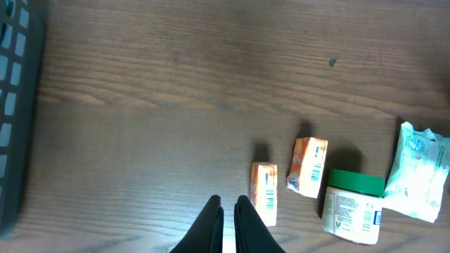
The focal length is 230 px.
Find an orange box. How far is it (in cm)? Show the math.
Position in the image: (304, 180)
Opposite edges: (301, 194), (312, 137)
Apparent size = sqrt((312 - 301)**2 + (194 - 137)**2) = 58 px
True size ~ 7.3 cm
Distance = focal length * true size / apparent size = 230 * 7.3 / 58 = 28.9 cm
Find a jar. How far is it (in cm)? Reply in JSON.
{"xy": [355, 189], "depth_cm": 28.0}
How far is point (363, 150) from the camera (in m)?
0.35
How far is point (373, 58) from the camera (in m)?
0.36
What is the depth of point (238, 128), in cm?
33.7
